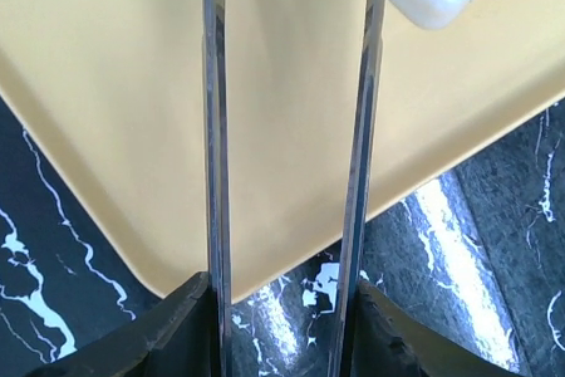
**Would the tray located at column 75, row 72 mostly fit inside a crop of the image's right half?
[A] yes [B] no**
B

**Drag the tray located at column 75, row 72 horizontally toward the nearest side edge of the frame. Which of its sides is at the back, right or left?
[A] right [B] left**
A

